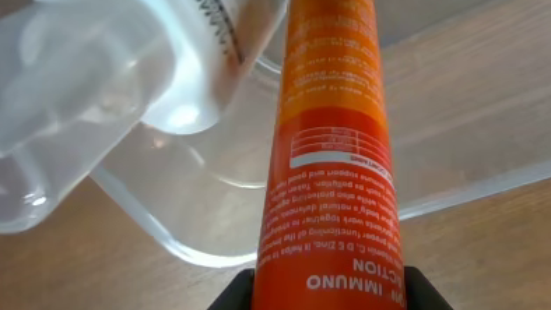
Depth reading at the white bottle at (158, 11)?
10.3 cm

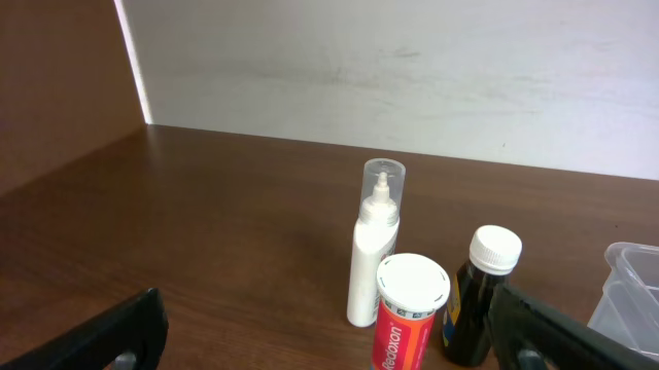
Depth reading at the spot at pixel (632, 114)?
50.6 cm

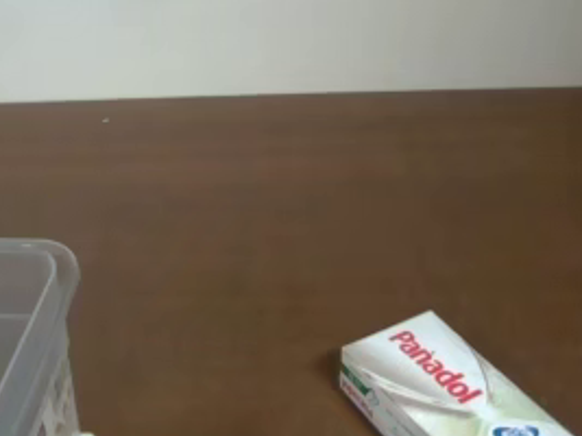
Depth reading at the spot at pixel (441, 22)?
59.5 cm

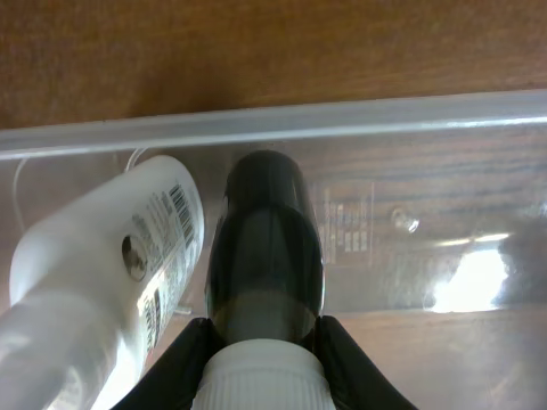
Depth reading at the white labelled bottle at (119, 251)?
10.2 cm

